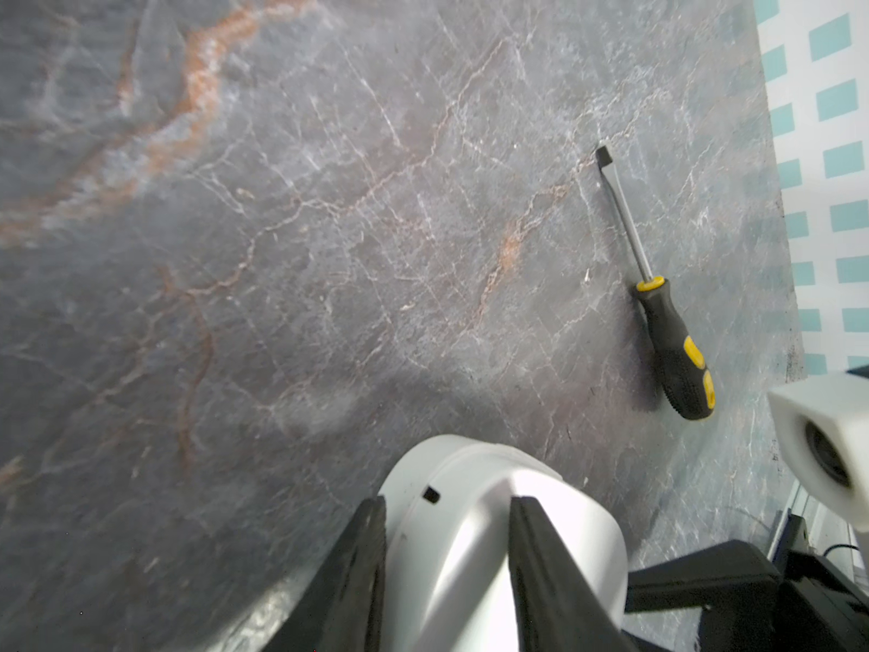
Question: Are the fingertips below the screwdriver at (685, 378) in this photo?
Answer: Yes.

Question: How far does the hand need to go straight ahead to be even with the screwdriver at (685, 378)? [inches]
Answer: Around 4.1 inches.

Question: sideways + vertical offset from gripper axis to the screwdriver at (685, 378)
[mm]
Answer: 135 millimeters to the right, 32 millimeters down.

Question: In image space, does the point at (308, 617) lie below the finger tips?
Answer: Yes.

